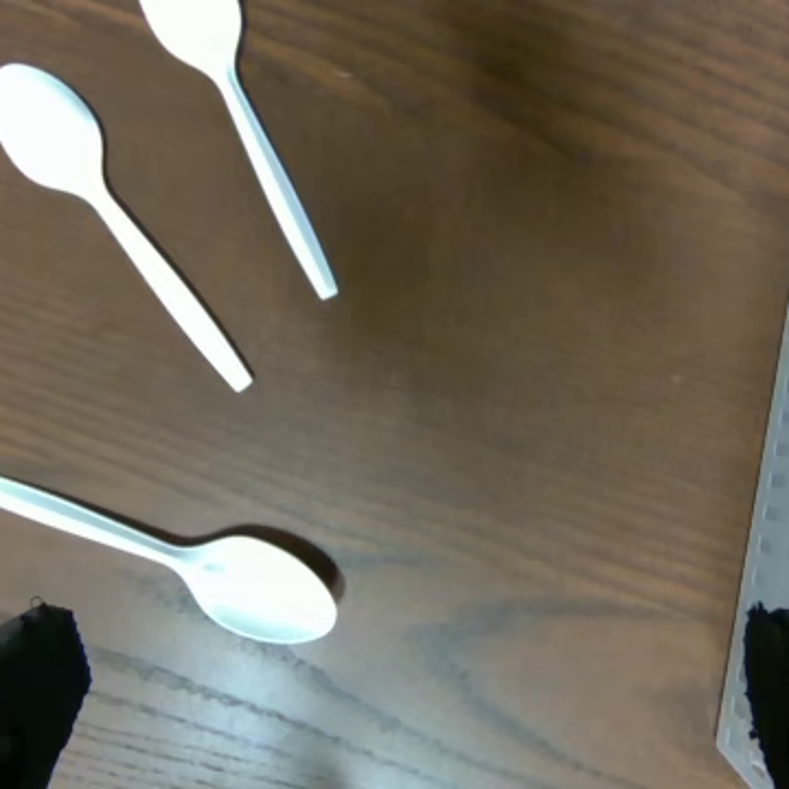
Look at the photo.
side-to-side offset of the white plastic spoon seen at (204,36) from fingertips Left: 8.4 cm.
find the forward offset of the white plastic spoon seen at (204,36) from the fingertips along the gripper's axis 25.9 cm.
